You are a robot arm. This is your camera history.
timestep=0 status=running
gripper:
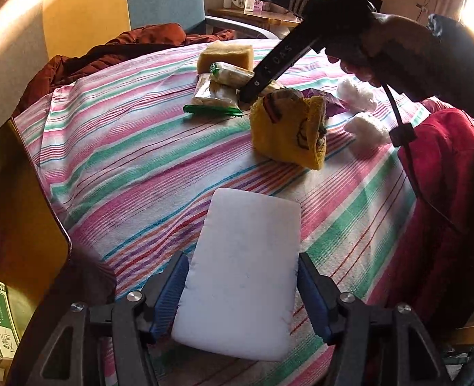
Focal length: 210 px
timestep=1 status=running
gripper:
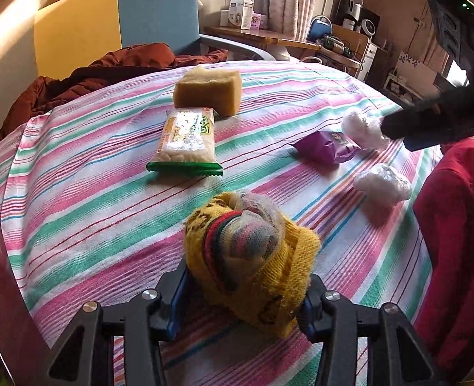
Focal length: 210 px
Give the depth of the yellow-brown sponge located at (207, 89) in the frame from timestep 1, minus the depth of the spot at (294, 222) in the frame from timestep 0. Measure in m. 0.097 m
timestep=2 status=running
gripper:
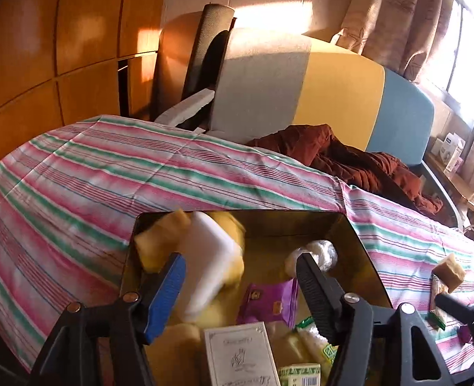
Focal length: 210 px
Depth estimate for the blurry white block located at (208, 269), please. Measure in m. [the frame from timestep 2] 0.177 m
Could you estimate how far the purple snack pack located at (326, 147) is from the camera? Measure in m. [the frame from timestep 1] 0.177 m
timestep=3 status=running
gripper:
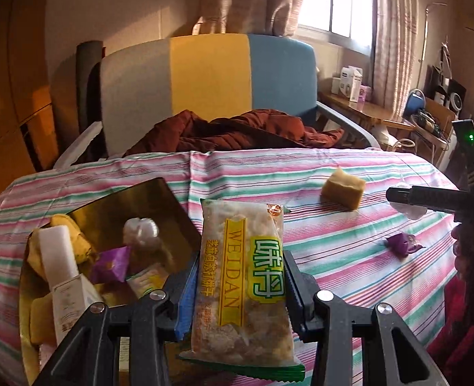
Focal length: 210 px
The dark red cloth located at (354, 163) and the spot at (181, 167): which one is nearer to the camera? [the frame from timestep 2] the spot at (181, 167)
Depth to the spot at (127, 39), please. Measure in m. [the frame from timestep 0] 0.390 m
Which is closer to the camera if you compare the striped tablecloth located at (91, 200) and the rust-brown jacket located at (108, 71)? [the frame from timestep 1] the striped tablecloth
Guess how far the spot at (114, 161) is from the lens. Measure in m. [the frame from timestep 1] 0.173 m
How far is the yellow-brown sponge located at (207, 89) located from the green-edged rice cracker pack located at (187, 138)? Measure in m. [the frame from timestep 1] 0.083 m
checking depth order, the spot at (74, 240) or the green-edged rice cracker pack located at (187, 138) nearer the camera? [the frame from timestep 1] the spot at (74, 240)
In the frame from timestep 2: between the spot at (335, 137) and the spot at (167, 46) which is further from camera the spot at (167, 46)
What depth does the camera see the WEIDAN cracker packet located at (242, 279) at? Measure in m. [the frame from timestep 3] 0.096 m
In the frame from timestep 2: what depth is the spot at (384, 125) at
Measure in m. 0.764 m
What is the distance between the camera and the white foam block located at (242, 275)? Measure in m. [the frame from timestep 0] 0.098 m
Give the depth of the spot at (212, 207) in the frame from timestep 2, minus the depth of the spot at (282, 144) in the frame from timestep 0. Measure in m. 0.157 m
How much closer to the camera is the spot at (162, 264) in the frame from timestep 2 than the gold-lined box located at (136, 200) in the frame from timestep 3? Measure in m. 0.128 m
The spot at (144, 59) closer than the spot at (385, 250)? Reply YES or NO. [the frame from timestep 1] NO
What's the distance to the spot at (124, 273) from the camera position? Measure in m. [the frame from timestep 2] 0.165 m
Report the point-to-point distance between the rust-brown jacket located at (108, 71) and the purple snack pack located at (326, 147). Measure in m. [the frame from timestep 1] 0.485 m
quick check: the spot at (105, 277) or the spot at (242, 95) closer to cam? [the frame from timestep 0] the spot at (105, 277)
